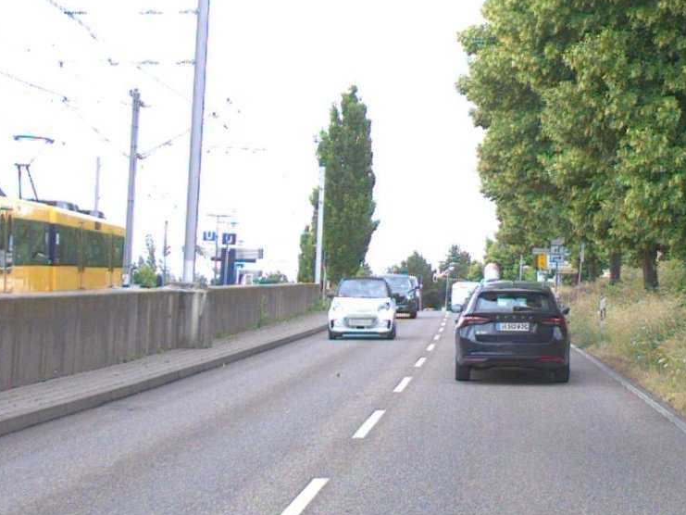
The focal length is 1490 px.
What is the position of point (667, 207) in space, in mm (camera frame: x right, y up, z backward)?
(5382, 808, -24447)

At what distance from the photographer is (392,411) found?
17.6 m

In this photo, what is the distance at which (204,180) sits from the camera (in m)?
29.4

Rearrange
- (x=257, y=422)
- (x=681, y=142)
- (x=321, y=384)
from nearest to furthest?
(x=257, y=422) → (x=321, y=384) → (x=681, y=142)

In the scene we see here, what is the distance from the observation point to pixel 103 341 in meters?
22.3

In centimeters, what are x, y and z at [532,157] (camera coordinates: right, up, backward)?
(528, 265, -4146)

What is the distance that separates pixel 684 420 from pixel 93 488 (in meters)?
7.57

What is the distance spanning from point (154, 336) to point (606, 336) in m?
12.2

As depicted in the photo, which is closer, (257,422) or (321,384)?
(257,422)

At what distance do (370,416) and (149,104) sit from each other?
3616 centimetres

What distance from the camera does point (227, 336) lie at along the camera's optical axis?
109 feet

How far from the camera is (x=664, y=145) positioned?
80.2 ft

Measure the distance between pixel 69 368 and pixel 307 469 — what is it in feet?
29.7

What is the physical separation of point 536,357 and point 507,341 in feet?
1.58

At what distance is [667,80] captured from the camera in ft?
82.6

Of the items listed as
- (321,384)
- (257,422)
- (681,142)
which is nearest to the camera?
(257,422)

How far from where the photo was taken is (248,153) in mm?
52615

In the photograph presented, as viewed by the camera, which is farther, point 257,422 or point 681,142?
point 681,142

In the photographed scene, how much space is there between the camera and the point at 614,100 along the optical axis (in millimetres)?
24935

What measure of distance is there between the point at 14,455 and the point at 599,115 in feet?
47.4

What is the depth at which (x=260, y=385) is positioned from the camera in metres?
22.0

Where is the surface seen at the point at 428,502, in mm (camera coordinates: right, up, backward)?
(593, -1630, -10454)
